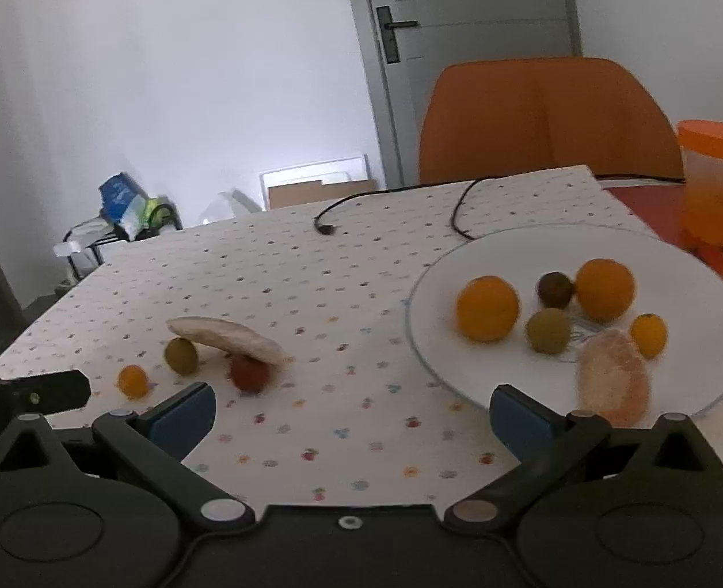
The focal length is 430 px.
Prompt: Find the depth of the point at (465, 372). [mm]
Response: 223 mm.

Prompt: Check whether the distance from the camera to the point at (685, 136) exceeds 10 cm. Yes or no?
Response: Yes.

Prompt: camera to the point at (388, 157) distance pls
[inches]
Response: 66.6 in.

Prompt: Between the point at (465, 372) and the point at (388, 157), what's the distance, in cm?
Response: 158.6 cm.

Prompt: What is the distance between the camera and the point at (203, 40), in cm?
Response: 148.9 cm.

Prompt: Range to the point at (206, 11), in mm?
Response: 1422 mm.

